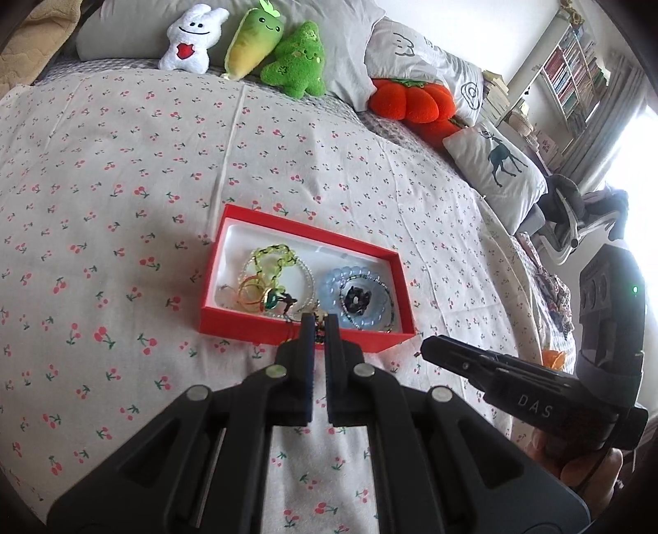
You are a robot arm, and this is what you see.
Relative to the red box at (x=274, y=331), the deer cushion at (x=498, y=160) is further back by 48.0 cm.
The distance between the lens and the orange plush at (x=411, y=103) is 64.8 cm.
The distance from the orange plush at (x=411, y=103) to the red box at (x=274, y=331) is 78.8 cm.
From the lens, pixel (x=133, y=107) is about 23.5 cm away.
Measured in 3D, the distance from pixel (x=307, y=147) to pixel (x=141, y=261) is 27.8 cm.
Measured from the camera, the farther of pixel (x=307, y=147) and pixel (x=360, y=93) is pixel (x=360, y=93).
